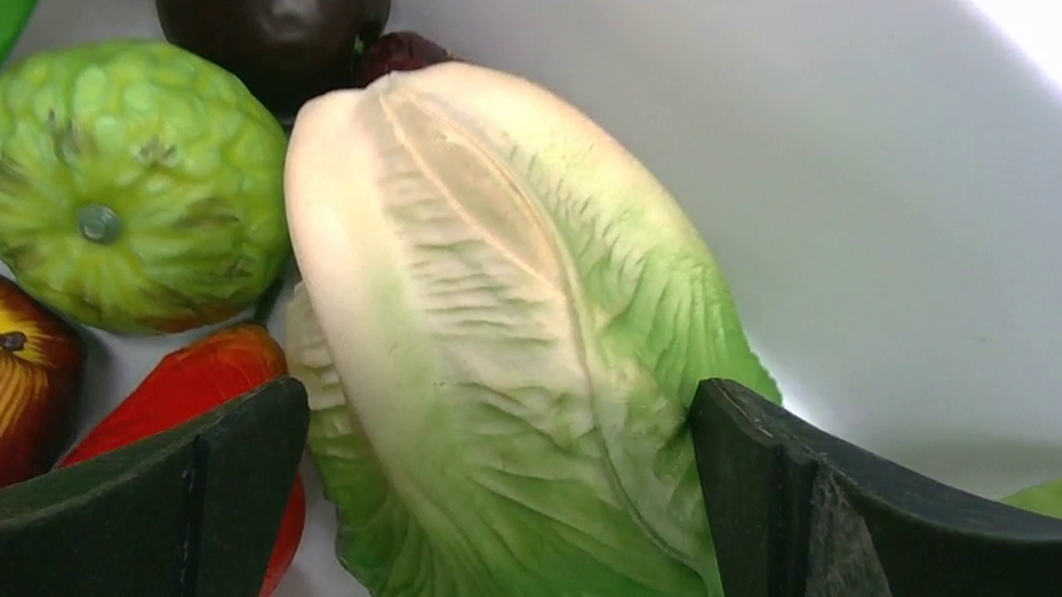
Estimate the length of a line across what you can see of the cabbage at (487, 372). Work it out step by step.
True span ≈ 11.7 cm
Edges: (292, 372), (766, 372)
Apparent span = 766 - 292 = 474 px
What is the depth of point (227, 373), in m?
0.172
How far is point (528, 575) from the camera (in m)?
0.148
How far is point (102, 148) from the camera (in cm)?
14.4
